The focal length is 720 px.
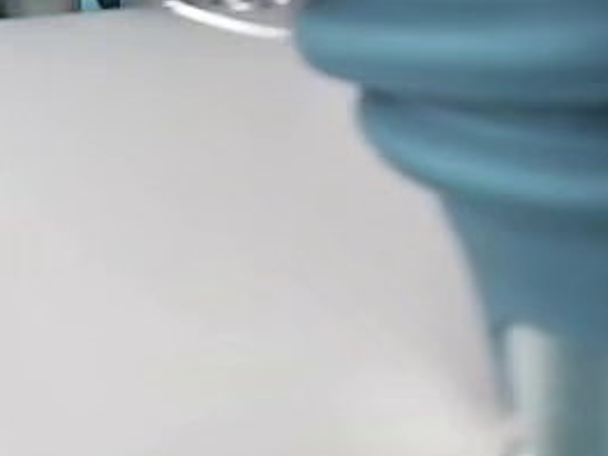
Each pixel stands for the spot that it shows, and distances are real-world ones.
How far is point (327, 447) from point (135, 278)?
2.8cm

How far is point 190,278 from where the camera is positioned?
0.08 metres

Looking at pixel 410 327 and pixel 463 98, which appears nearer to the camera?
pixel 463 98

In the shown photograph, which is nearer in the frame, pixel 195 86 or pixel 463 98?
pixel 463 98

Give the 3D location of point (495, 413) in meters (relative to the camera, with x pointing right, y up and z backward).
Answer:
(0.021, -0.022, -0.090)

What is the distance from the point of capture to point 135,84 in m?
0.09

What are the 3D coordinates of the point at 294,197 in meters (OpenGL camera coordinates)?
(-0.001, 0.003, -0.084)

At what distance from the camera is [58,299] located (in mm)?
73

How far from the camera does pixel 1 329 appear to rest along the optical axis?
70 millimetres

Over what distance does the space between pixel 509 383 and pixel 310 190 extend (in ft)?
0.10

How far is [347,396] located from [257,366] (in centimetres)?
1.1

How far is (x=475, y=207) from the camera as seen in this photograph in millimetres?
70

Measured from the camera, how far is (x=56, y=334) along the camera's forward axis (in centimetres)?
7.2

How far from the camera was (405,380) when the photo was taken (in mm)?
85

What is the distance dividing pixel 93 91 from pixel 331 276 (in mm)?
35

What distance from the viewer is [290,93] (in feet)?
0.28
